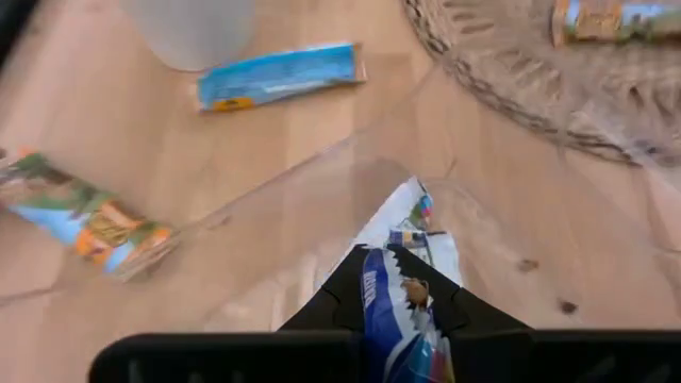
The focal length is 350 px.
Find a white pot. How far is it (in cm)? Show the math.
Position in the image: (195, 31)
Edge pixels: (143, 35), (249, 35)
Size in pixels = 249 - 143 = 106 px
Real size ~ 7.8 cm
Distance from the camera = focal length * real size / size in pixels = 350 * 7.8 / 106 = 25.8 cm
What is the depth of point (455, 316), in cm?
6.2
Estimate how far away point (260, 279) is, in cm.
21.1
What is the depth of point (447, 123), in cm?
24.7
